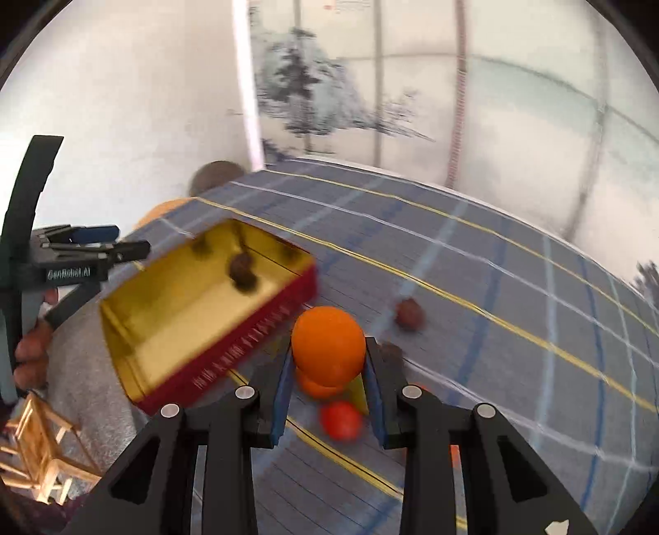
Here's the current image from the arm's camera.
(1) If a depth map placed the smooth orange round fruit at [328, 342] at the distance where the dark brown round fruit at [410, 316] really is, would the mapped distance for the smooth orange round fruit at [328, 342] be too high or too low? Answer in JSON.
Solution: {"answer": "too high"}
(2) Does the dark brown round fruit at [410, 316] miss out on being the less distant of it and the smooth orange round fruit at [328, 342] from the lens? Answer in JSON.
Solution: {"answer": "yes"}
